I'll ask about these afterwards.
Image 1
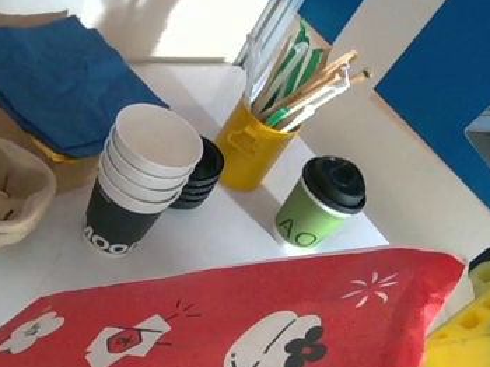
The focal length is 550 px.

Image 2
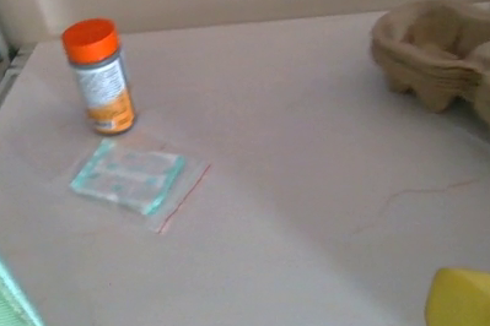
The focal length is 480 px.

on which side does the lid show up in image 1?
Right.
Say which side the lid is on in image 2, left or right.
Left.
